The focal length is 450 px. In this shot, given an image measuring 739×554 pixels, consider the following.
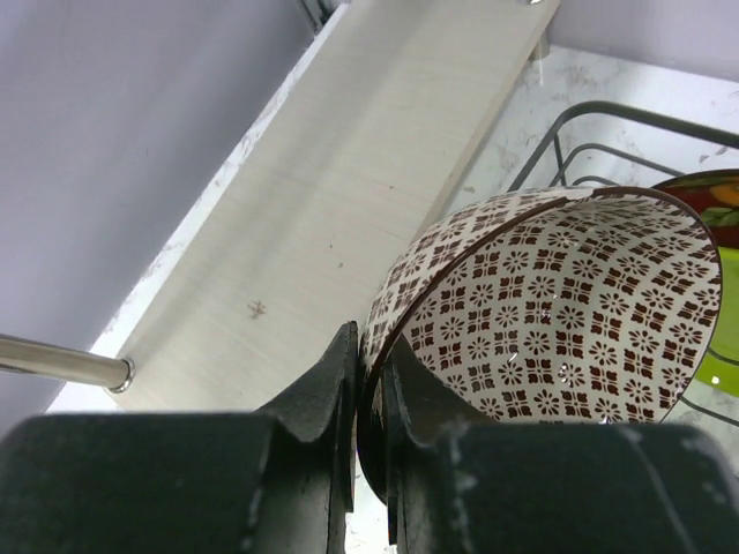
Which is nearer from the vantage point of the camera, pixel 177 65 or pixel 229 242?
pixel 229 242

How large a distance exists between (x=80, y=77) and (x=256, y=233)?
24.3cm

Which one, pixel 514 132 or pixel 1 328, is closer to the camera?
pixel 514 132

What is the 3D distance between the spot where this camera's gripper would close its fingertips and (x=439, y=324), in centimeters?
2.7

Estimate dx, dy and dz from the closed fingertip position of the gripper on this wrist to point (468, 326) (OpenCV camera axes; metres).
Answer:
(0.036, -0.001, 0.019)

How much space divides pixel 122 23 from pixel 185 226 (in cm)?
21.0

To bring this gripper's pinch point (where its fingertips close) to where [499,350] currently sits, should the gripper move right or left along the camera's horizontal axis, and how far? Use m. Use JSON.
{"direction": "right", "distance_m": 0.050}

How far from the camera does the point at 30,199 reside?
44.8 centimetres

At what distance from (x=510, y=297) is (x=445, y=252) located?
0.238ft

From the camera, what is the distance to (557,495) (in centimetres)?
3.1

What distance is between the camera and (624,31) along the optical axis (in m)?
0.388

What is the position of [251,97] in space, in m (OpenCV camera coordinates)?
(-0.164, -0.237, 0.590)

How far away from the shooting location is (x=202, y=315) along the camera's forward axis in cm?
38.5

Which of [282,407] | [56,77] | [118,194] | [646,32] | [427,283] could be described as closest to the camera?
[282,407]

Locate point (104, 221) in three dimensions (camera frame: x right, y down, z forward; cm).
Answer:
(-31.2, -6.6, 51.6)

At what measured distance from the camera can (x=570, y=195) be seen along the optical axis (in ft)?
0.351

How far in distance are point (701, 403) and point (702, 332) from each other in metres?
0.192

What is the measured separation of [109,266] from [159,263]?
0.262 ft

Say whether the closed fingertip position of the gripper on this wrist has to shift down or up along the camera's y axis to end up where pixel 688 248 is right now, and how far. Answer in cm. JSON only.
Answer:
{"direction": "up", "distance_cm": 2.8}

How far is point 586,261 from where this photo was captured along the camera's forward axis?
15.6cm

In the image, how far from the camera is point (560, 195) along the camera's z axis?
0.107 metres

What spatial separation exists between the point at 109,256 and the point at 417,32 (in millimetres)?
428

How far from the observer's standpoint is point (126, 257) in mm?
556

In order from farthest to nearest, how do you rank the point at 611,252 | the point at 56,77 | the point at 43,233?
1. the point at 43,233
2. the point at 56,77
3. the point at 611,252

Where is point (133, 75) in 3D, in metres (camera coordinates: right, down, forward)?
(-0.255, -0.213, 0.470)

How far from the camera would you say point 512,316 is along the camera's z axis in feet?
0.571
